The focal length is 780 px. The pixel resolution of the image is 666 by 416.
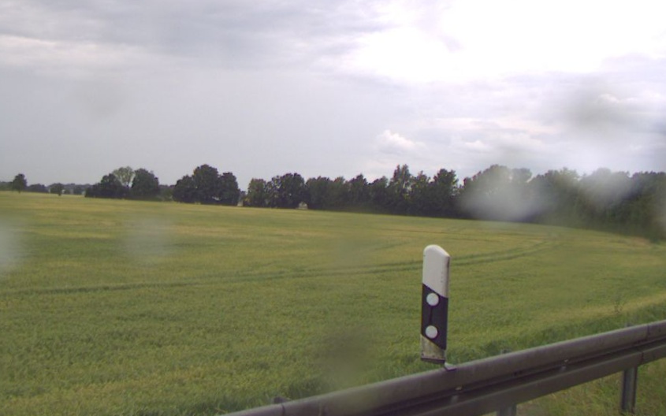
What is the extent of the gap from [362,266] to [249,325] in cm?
2058

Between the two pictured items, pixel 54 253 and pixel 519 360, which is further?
pixel 54 253

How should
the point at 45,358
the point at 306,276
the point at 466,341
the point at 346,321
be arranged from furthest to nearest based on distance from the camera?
1. the point at 306,276
2. the point at 346,321
3. the point at 466,341
4. the point at 45,358

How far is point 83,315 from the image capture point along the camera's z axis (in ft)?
57.1

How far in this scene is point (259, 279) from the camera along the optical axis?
28495mm

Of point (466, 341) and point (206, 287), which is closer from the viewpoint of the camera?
point (466, 341)

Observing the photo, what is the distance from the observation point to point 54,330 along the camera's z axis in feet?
48.7

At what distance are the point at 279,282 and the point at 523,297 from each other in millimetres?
8387

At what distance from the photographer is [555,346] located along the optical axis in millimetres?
17296

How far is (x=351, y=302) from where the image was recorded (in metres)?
23.5

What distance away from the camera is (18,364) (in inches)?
456

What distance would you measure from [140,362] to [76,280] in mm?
13184

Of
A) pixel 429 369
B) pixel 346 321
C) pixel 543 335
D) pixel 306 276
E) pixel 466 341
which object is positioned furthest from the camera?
pixel 306 276

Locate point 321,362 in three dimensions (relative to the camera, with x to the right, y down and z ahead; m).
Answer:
(-0.21, 2.48, 13.21)

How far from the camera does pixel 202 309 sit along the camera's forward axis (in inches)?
772

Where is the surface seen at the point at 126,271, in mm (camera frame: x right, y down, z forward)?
(-7824, 2338, 28953)

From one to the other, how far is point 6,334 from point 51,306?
4.30 metres

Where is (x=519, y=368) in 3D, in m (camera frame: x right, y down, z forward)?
(3.51, 2.99, 16.00)

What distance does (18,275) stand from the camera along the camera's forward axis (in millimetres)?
24514

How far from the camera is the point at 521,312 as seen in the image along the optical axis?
23172 millimetres

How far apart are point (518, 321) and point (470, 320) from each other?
1.31 m

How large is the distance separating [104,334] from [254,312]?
17.9 feet

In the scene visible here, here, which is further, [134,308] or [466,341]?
[134,308]
